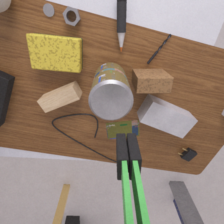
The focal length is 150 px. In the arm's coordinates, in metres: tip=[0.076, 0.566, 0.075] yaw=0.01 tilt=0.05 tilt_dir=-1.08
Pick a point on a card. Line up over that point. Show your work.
Card: pixel (122, 128)
Going straight down, the gripper lands at: (120, 110)
Gap right in the picture: about 0.015 m
Gap up in the picture: about -0.121 m
Picture right, in the arm's axes = (cos(yaw), sin(yaw)) = (cos(0.01), sin(0.01)) = (1.000, 0.010)
Picture up, in the arm's axes = (-sin(yaw), cos(yaw)) = (-0.010, 1.000)
Move = gap right * picture right + gap up * picture up = 0.015 * (1.000, 0.010) + (-0.121) * (-0.010, 1.000) = (0.016, -0.121) m
Target = tip + move = (0.076, 0.566) + (0.016, -0.121) = (0.092, 0.445) m
Distance to move = sqrt(0.016^2 + (-0.121)^2) = 0.122 m
Lined up before moving (within 0.02 m)? 0.122 >= 0.02, so no
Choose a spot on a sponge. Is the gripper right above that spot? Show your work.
Sponge: pixel (55, 52)
Going straight down, the gripper lands at: (120, 110)
Gap right in the picture: about -0.111 m
Gap up in the picture: about 0.070 m
Picture right, in the arm's axes = (cos(yaw), sin(yaw)) = (cos(0.01), sin(0.01)) = (1.000, 0.010)
Picture up, in the arm's axes = (-sin(yaw), cos(yaw)) = (-0.010, 1.000)
Move = gap right * picture right + gap up * picture up = -0.111 * (1.000, 0.010) + 0.070 * (-0.010, 1.000) = (-0.112, 0.069) m
Target = tip + move = (0.076, 0.566) + (-0.112, 0.069) = (-0.036, 0.635) m
Distance to move = sqrt((-0.112)^2 + 0.069^2) = 0.132 m
Lined up (within 0.02 m)? 0.132 >= 0.02, so no
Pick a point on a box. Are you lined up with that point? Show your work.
Box: pixel (151, 80)
Going straight down, the gripper lands at: (120, 110)
Gap right in the picture: about 0.056 m
Gap up in the picture: about 0.026 m
Picture right, in the arm's axes = (cos(yaw), sin(yaw)) = (cos(0.01), sin(0.01)) = (1.000, 0.010)
Picture up, in the arm's axes = (-sin(yaw), cos(yaw)) = (-0.010, 1.000)
Move = gap right * picture right + gap up * picture up = 0.056 * (1.000, 0.010) + 0.026 * (-0.010, 1.000) = (0.056, 0.027) m
Target = tip + move = (0.076, 0.566) + (0.056, 0.027) = (0.132, 0.593) m
Distance to move = sqrt(0.056^2 + 0.027^2) = 0.062 m
Lined up (within 0.02 m)? 0.062 >= 0.02, so no
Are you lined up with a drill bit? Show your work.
Drill bit: pixel (158, 49)
Going straight down, the gripper lands at: (120, 110)
Gap right in the picture: about 0.082 m
Gap up in the picture: about 0.069 m
Picture right, in the arm's axes = (cos(yaw), sin(yaw)) = (cos(0.01), sin(0.01)) = (1.000, 0.010)
Picture up, in the arm's axes = (-sin(yaw), cos(yaw)) = (-0.010, 1.000)
Move = gap right * picture right + gap up * picture up = 0.082 * (1.000, 0.010) + 0.069 * (-0.010, 1.000) = (0.081, 0.070) m
Target = tip + move = (0.076, 0.566) + (0.081, 0.070) = (0.157, 0.636) m
Distance to move = sqrt(0.081^2 + 0.070^2) = 0.107 m
Lined up (within 0.02 m)? 0.107 >= 0.02, so no
